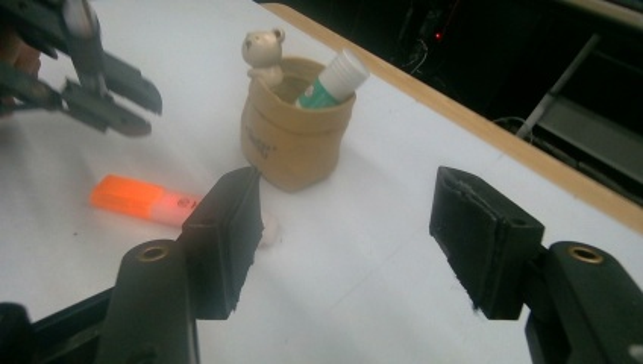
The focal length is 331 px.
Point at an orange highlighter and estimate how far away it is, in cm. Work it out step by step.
Location: (143, 201)
Opposite edges: (139, 219), (148, 183)
Size in pixels = √((148 − 139)² + (219 − 183)²) = 37 px
Physical size ≈ 2.5 cm
Depth = focal length × physical size ÷ size in pixels = 331 × 2.5 ÷ 37 = 22.4 cm
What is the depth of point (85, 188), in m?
0.23
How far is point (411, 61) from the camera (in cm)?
188.0
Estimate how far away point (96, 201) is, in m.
0.21
